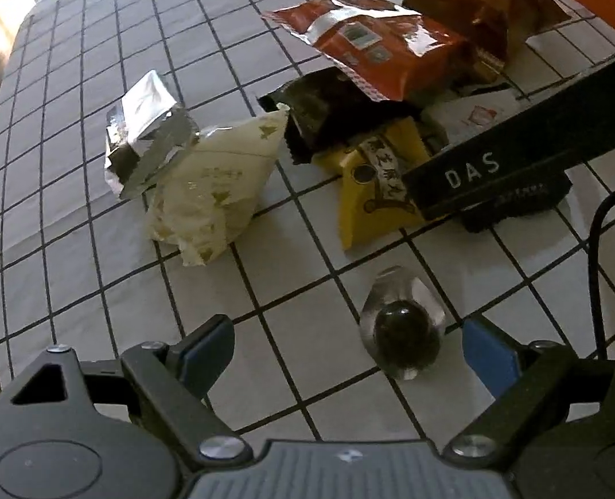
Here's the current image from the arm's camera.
true distance the yellow packet at x=376, y=186 to the cream pouch at x=216, y=186:
7 centimetres
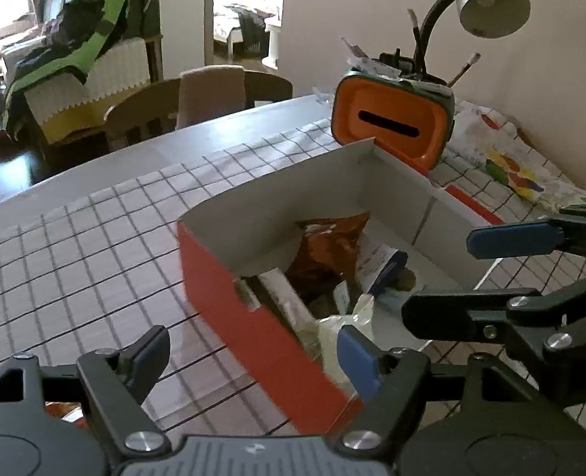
true distance the patterned cloth at x=506, y=162 to the orange-brown bag at x=330, y=251:
52 centimetres
